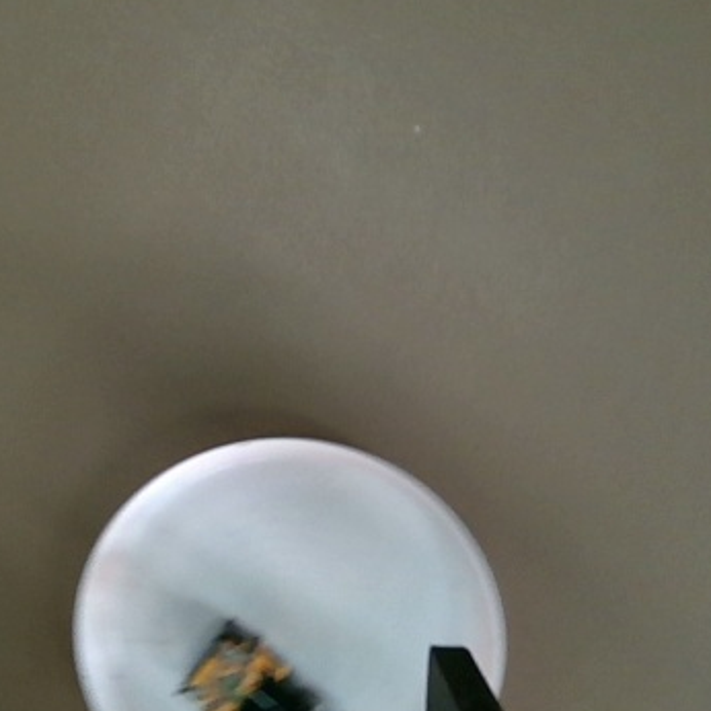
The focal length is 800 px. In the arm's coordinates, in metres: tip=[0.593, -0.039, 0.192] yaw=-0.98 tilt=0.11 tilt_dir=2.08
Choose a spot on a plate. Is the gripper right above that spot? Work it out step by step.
Plate: at (311, 514)
Going straight down, the gripper lands at: (269, 467)
Error right in the picture ≈ 0.017 m
Error up in the picture ≈ -0.021 m
Picture right, in the arm's axes = (cos(yaw), sin(yaw)) = (cos(-0.98), sin(-0.98)) = (0.557, -0.830)
Picture up, in the arm's axes = (-sin(yaw), cos(yaw)) = (0.830, 0.557)
Move = error right × picture right + error up × picture up = 0.017 × (0.557, -0.830) + (-0.021) × (0.830, 0.557) = (-0.008, -0.026) m
Goal = tip + move = (0.593, -0.039) + (-0.008, -0.026) = (0.585, -0.065) m
Length of the move = √((-0.008)² + (-0.026)²) = 0.027 m
Lined up (within 0.02 m)? 0.027 ≥ 0.02, so no
